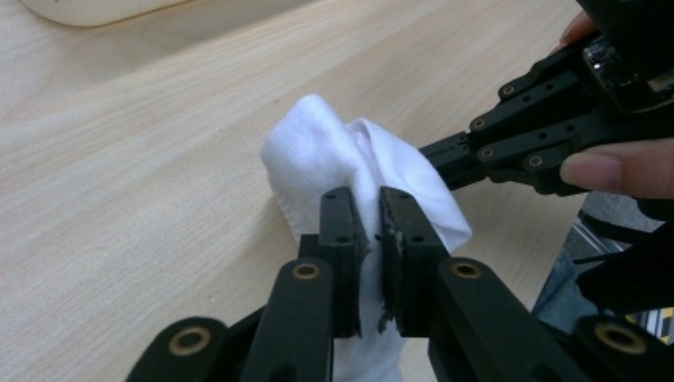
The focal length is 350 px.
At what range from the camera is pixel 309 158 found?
0.316 feet

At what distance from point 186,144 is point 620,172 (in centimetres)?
18.1

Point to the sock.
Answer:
(334, 152)

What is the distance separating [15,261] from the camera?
127mm

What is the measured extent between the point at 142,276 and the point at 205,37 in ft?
0.45

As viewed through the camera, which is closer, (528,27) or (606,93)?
(606,93)

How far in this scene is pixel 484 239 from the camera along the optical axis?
209 mm

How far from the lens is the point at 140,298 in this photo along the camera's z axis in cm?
13.6

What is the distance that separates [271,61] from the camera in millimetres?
208

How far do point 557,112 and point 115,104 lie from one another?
20.9 centimetres

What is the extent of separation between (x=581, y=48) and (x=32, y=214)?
23.9 centimetres

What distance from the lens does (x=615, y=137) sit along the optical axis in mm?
125

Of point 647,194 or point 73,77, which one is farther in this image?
point 73,77

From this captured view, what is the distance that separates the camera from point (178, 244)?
149mm

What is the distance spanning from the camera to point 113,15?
0.17 m

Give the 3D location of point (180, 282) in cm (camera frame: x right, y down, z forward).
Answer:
(-6.5, 3.8, 14.3)

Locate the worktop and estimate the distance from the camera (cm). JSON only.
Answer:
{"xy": [145, 159], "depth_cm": 15.8}

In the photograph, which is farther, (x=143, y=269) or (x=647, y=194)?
(x=143, y=269)

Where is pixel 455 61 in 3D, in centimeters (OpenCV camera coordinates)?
(9.4, -10.3, 27.2)
